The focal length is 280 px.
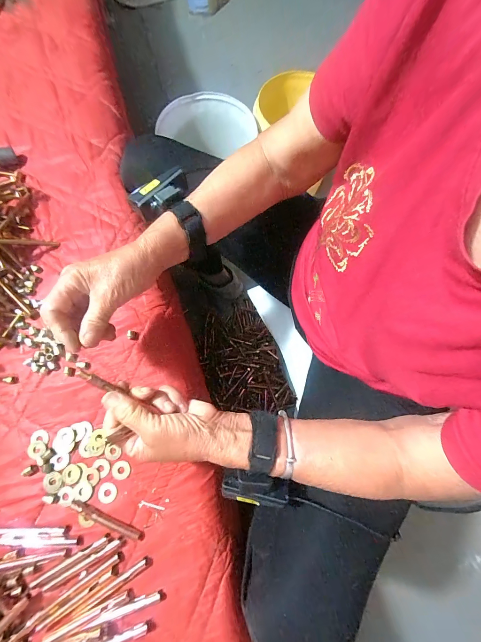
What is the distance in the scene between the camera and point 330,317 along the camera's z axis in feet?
1.13

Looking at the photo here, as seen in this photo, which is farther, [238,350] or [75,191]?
[238,350]

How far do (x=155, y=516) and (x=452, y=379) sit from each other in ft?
1.13

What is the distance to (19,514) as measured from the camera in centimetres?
32.5

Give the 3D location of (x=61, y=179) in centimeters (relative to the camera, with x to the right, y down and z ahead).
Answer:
(-29.2, -23.2, 45.2)

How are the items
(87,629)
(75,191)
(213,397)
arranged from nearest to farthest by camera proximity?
1. (87,629)
2. (75,191)
3. (213,397)

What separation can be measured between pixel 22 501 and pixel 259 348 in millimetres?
542

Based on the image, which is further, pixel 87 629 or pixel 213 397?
pixel 213 397

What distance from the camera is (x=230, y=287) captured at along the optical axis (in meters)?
0.80

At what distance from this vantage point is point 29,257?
0.41m

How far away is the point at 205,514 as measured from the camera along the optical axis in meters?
0.33

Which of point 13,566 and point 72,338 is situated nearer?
point 72,338

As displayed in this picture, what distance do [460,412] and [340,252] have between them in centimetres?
17.7

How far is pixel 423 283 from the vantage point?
0.22 m

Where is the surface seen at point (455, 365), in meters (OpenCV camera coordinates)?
(0.169, 0.035, 0.217)

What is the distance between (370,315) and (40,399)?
418mm

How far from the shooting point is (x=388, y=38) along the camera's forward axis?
7.34 inches

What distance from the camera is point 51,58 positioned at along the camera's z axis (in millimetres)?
534

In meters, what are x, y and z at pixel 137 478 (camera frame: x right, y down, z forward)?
(-0.127, 0.194, 0.341)

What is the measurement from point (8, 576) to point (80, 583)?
0.08 meters

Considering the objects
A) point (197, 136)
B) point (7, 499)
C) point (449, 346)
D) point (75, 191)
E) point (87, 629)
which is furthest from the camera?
point (197, 136)

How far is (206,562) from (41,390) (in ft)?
0.97

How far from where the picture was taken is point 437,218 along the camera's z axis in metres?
0.19
